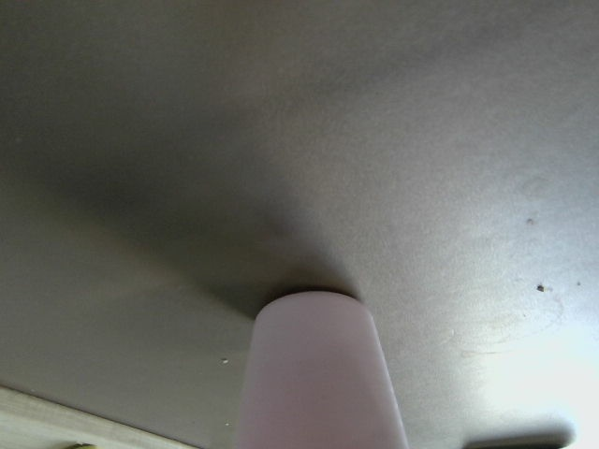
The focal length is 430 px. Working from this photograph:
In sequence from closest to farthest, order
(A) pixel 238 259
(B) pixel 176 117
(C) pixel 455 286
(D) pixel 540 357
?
(B) pixel 176 117, (A) pixel 238 259, (C) pixel 455 286, (D) pixel 540 357

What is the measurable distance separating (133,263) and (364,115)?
4.45 inches

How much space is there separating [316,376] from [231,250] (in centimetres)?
5.8

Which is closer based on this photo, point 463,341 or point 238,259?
point 238,259

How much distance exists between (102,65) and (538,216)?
0.151 metres

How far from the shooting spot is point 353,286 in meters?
0.195

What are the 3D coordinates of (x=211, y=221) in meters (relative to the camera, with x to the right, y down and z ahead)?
(-0.032, -0.001, 0.157)

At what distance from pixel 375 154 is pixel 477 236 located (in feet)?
0.205

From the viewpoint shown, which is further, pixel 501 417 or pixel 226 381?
pixel 501 417

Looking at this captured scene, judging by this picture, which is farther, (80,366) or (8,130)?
(80,366)

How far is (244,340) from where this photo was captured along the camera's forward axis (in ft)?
0.779

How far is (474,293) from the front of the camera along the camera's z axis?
7.96 inches

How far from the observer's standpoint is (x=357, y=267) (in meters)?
0.183

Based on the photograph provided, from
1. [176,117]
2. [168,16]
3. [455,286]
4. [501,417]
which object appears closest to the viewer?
[168,16]

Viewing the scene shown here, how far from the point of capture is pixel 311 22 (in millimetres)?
101

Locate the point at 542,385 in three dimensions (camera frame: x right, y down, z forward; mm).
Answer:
(172, 116, 308)

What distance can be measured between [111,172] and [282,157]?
0.054 metres

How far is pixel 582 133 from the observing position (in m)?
0.129

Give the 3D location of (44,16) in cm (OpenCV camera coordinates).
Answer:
(-5.9, -4.7, 9.9)

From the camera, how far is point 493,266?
184 millimetres

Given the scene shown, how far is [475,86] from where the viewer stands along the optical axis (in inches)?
4.55

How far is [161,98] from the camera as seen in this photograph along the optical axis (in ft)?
0.383

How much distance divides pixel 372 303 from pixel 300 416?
7.4cm
